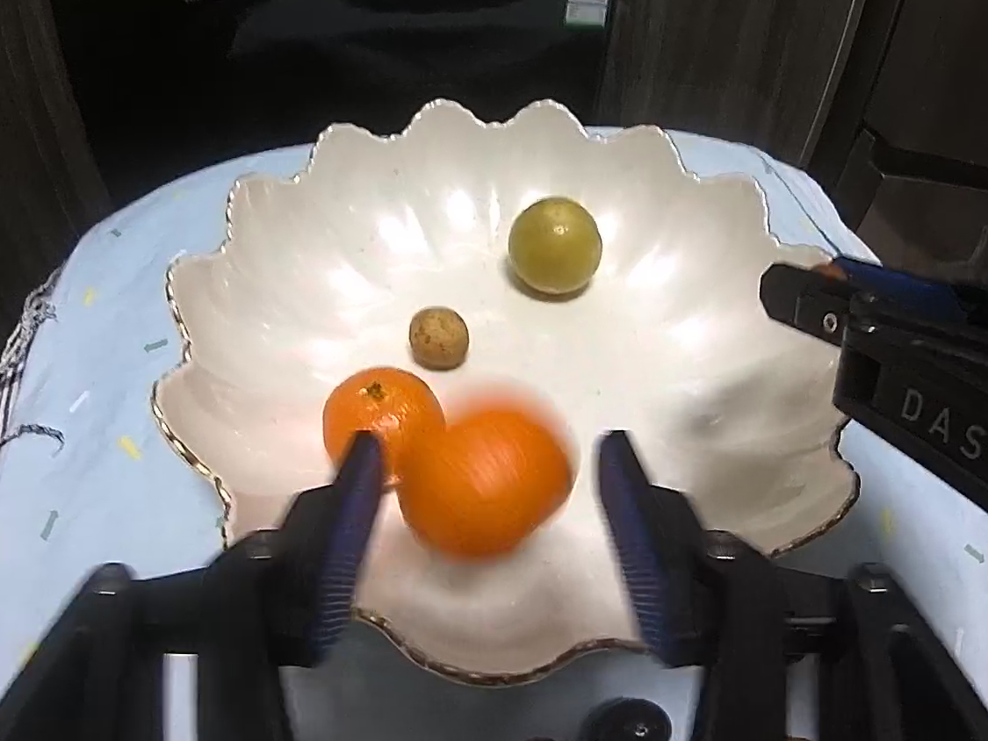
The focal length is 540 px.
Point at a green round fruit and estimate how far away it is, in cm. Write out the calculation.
Pixel: (557, 245)
Edges: (555, 197), (555, 295)
Span in pixels = 295 - 197 = 98 px
Actual span ~ 4.8 cm
Depth = focal length * actual span / span in pixels = 540 * 4.8 / 98 = 26.4 cm
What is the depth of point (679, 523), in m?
0.075
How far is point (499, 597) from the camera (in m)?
0.163
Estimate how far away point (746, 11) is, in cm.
47.9
